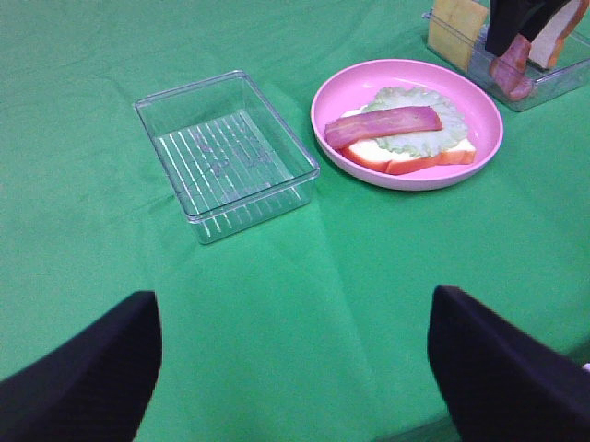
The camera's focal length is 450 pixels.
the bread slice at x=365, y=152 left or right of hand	Right
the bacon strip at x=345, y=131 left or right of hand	Right
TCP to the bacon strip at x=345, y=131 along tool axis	40 cm
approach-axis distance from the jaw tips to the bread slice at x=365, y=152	37 cm
